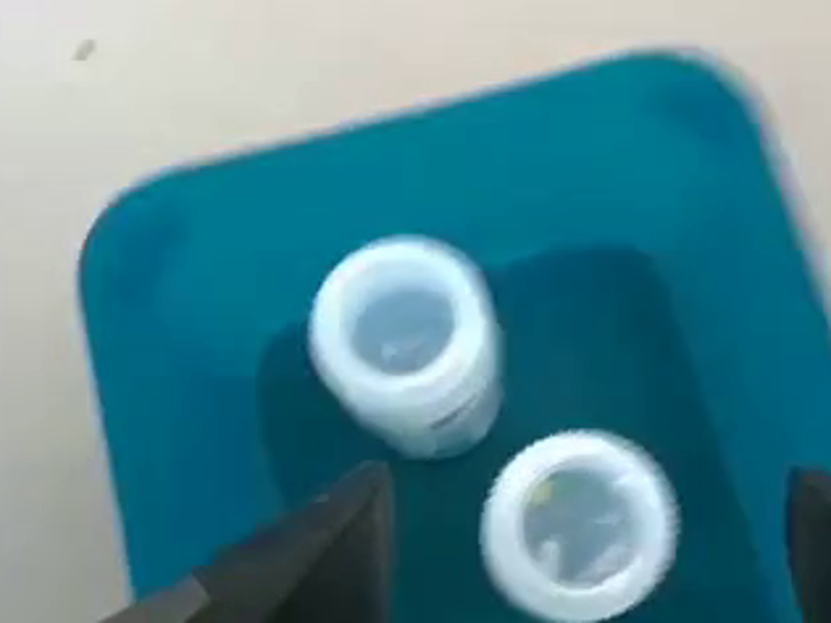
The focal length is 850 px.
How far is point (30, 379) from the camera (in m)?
0.21
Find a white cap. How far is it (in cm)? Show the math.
Pixel: (564, 592)
Opposite edges: (482, 528), (677, 528)
Size in the image = 677 - 482 = 195 px
True size: about 3.2 cm
Depth = focal length * true size / size in the image = 850 * 3.2 / 195 = 13.9 cm
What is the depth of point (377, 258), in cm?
15.4
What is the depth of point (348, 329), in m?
0.15
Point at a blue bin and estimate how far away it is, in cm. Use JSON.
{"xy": [593, 177], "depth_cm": 19.2}
